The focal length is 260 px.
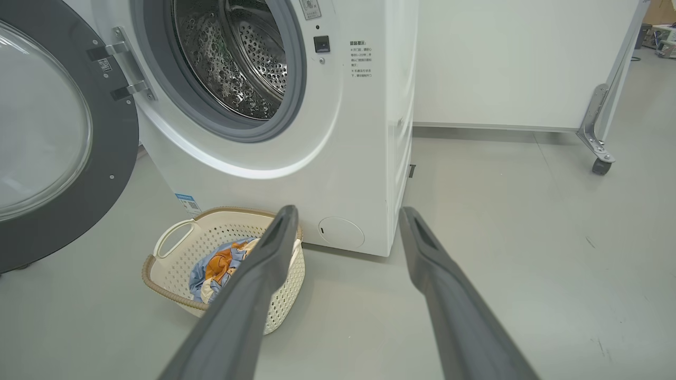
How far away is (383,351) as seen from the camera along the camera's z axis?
41.2 cm

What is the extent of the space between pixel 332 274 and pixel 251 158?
28.5 cm

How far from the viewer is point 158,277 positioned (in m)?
0.449

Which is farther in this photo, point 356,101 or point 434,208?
point 434,208

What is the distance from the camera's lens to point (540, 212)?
606 millimetres

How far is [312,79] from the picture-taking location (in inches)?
14.41

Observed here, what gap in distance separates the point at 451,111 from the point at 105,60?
0.856 m

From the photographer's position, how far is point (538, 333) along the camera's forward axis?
403mm

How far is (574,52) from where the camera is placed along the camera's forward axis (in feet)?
2.164

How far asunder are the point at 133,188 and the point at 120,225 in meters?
0.208

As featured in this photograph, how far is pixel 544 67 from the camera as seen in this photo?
0.697 metres

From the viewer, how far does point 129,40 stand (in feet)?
1.379

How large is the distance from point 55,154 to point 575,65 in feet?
3.724

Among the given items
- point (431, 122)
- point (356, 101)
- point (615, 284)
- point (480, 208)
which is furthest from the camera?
point (431, 122)

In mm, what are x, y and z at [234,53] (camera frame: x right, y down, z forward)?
(-233, -307, 594)

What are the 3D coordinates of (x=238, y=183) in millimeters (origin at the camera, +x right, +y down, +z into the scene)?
(-195, -6, 523)

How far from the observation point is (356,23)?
29.5 centimetres

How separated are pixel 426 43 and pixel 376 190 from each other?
55.9cm

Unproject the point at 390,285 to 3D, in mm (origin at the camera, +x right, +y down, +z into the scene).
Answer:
(106, 191, 506)

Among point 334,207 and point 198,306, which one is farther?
point 334,207

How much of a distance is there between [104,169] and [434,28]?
82.8 cm

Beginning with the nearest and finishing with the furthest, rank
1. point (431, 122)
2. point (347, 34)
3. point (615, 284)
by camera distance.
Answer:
point (347, 34)
point (615, 284)
point (431, 122)

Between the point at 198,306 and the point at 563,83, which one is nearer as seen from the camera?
the point at 198,306
